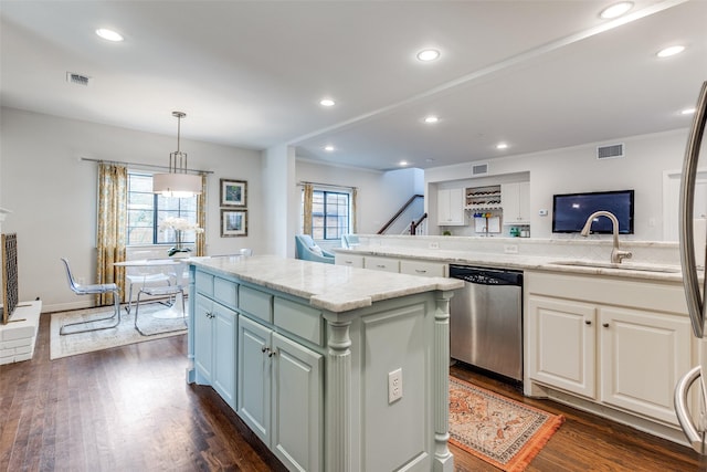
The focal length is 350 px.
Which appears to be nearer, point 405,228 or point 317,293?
point 317,293

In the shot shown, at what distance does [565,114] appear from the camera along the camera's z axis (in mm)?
4477

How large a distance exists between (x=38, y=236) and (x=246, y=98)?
11.2 ft

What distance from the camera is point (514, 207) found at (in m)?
7.32

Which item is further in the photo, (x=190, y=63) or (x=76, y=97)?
(x=76, y=97)

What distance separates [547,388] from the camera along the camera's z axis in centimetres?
241

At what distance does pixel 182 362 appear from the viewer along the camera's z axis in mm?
3088

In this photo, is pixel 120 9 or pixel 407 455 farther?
pixel 120 9

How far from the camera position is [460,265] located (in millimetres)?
2824

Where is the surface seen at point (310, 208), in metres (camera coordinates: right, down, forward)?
(-0.91, -0.59, 7.48)

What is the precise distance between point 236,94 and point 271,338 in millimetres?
3168

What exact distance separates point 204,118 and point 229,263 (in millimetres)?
3159

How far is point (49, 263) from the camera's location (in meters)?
4.72

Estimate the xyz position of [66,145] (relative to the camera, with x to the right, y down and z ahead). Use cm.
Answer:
(-395, -125, 483)

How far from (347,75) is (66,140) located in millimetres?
4153

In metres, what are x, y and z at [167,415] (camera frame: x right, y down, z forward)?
(-1.18, 1.13, 2.22)

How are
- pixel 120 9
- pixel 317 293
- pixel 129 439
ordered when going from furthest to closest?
pixel 120 9 > pixel 129 439 > pixel 317 293

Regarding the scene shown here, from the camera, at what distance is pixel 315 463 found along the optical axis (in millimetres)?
1370

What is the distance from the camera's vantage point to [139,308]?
500cm

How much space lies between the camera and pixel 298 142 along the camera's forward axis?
5879 mm

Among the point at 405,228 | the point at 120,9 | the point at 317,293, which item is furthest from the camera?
the point at 405,228

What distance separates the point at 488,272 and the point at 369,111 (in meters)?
2.73

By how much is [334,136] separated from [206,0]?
337cm
